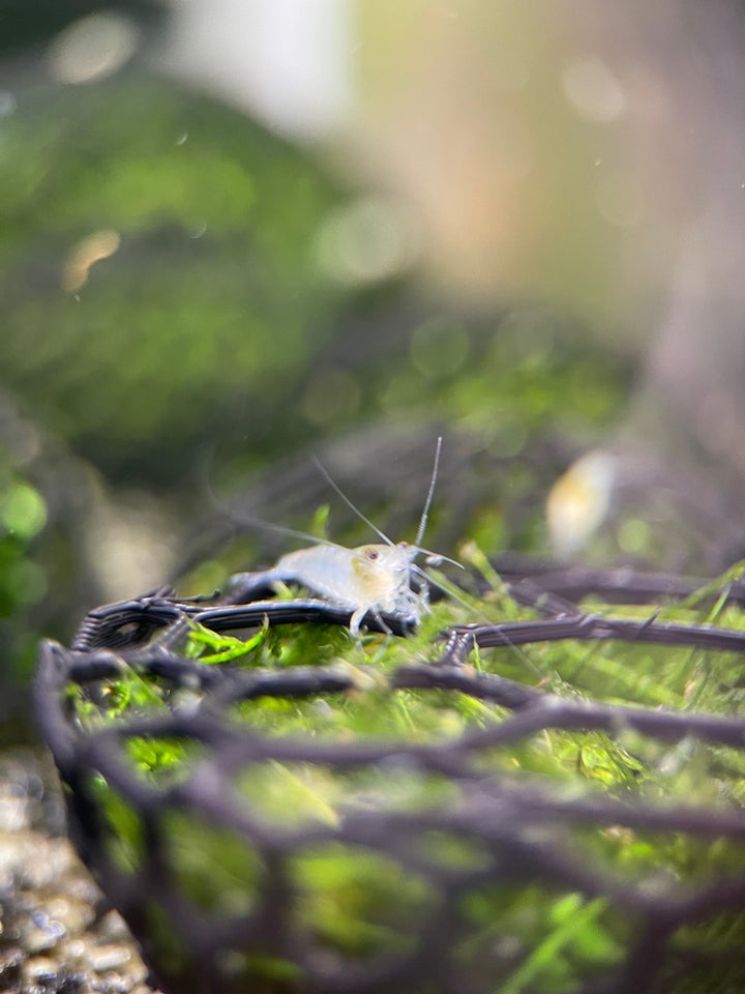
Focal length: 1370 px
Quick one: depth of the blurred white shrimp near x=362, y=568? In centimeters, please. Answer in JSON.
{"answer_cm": 7.5}

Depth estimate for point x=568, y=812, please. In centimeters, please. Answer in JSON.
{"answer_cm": 5.8}

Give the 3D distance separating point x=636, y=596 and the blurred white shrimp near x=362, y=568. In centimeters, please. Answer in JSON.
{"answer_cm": 1.7}

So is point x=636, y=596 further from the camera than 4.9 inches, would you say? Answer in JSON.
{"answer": false}

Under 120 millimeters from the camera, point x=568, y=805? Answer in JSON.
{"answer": true}

